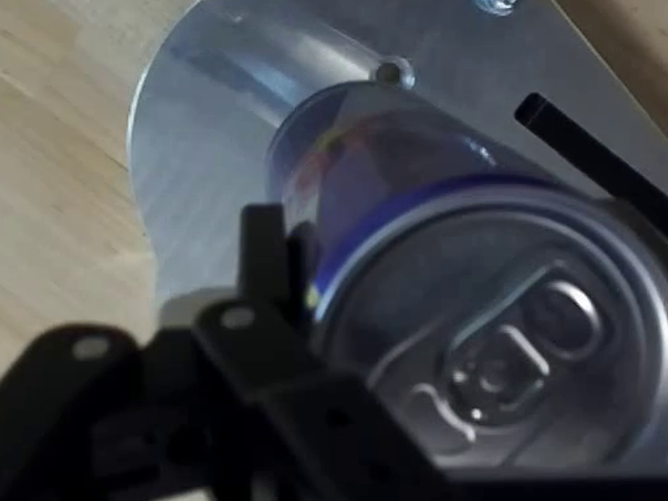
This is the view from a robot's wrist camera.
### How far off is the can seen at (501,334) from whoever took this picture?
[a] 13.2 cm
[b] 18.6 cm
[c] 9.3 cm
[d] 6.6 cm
a

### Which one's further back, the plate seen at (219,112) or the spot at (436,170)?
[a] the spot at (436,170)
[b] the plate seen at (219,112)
b

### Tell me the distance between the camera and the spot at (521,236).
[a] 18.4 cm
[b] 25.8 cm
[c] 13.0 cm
c

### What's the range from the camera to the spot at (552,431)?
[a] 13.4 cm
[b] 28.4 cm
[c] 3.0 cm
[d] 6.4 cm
a

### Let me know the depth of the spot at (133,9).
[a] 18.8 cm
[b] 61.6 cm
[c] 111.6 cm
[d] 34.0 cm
d

